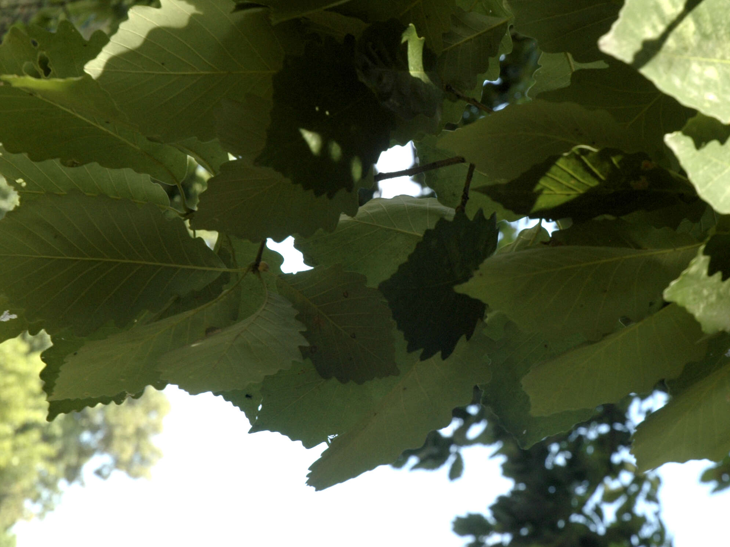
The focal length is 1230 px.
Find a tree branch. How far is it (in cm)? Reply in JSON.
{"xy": [420, 168], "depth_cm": 69.8}
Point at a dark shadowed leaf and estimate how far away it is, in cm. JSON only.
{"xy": [438, 283], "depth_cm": 65.2}
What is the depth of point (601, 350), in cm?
59.7
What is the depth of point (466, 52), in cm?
67.9
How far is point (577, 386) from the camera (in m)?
0.599
